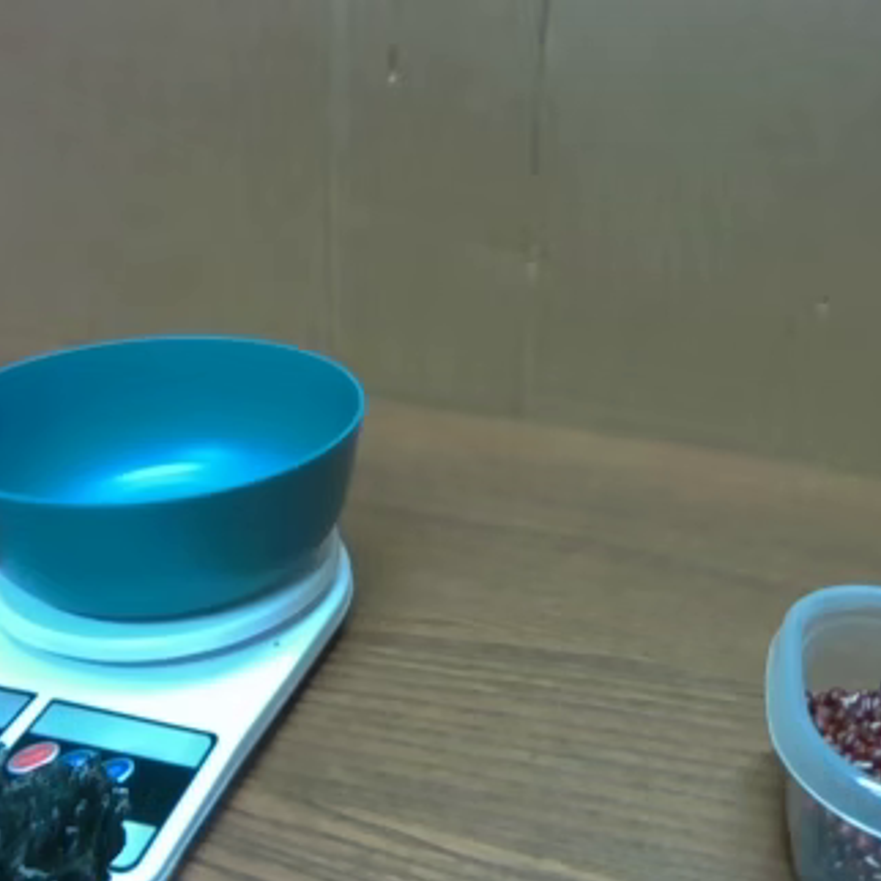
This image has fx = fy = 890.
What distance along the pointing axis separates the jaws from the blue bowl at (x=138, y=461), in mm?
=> Something like 322mm.
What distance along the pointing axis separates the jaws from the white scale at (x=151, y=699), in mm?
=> Something like 192mm.
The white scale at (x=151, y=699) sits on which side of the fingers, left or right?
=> Left, that's it.
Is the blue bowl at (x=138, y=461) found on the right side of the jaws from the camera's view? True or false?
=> False.
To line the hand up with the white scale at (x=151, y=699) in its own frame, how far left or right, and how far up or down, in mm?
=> It's 149mm to the left and 135mm down.
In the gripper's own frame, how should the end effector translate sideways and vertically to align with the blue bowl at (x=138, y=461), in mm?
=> Move 203mm to the left and 95mm down.
